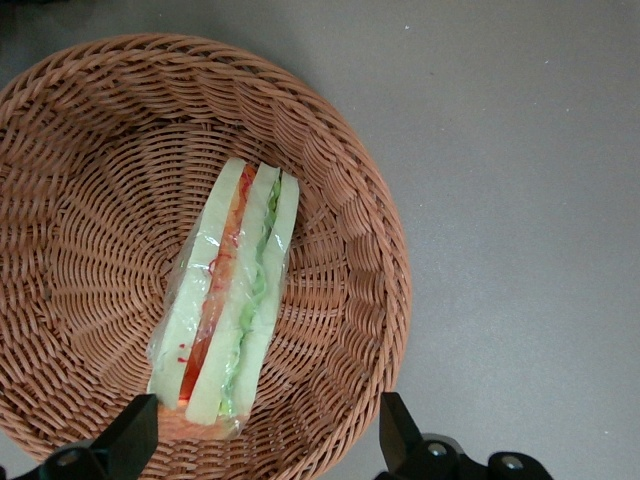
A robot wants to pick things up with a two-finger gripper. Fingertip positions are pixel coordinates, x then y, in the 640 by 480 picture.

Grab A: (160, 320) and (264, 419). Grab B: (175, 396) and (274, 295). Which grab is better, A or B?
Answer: A

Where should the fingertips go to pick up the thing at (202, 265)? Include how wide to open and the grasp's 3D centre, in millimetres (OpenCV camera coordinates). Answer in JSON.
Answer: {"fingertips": [[159, 338], [289, 349]], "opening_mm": 63, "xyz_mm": [-47, 47, 184]}

